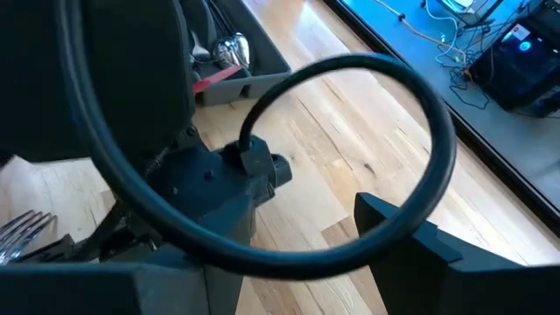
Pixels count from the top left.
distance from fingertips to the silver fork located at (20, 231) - 9.8 in
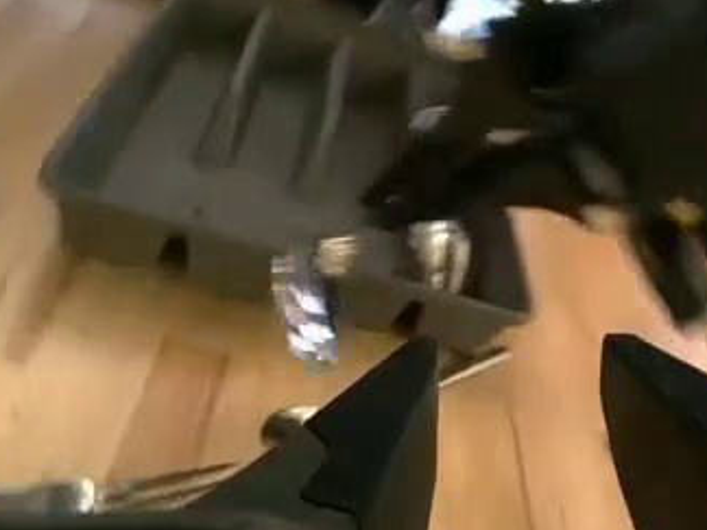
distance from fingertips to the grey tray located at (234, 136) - 15.9 in
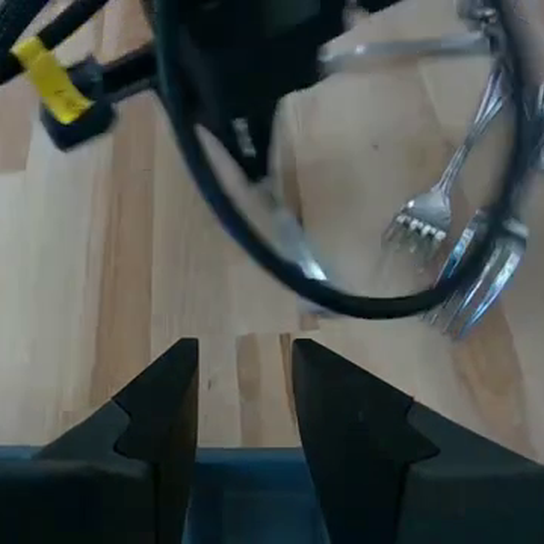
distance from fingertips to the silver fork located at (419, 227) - 7.7 in
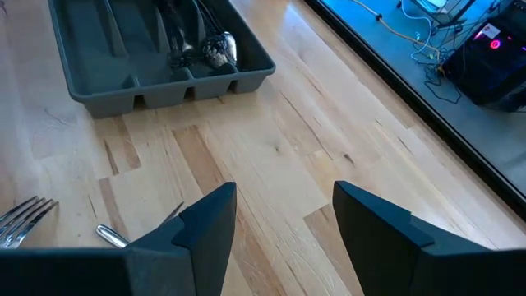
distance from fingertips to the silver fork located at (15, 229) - 9.7 in
